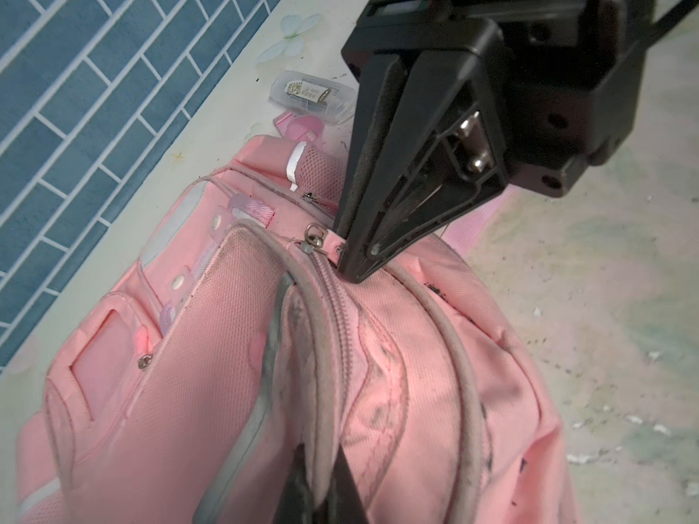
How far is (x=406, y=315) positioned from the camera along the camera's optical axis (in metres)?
0.130

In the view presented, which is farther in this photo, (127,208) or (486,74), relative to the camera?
(127,208)

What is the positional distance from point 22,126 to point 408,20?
473 millimetres

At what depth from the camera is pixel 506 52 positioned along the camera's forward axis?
10.8 cm

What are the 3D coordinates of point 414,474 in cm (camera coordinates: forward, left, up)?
(10.0, -2.2, -7.0)

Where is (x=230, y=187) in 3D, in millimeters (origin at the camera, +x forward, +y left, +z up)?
(257, 108, 62)

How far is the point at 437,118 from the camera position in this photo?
10.5cm

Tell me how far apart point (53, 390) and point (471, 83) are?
0.368 m

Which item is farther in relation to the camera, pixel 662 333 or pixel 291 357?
pixel 662 333

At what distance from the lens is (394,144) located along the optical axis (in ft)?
0.373

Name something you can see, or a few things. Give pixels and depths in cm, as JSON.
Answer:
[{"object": "metal zip slider", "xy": [310, 243], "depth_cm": 13.3}, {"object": "printed label", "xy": [310, 97], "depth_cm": 39.5}]

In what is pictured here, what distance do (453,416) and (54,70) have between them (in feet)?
1.771

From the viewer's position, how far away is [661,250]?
0.754ft

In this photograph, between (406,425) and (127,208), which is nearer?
(406,425)

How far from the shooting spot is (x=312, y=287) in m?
0.112

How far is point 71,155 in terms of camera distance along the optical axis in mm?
374

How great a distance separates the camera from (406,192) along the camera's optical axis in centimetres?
13.2

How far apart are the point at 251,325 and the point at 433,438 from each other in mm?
95
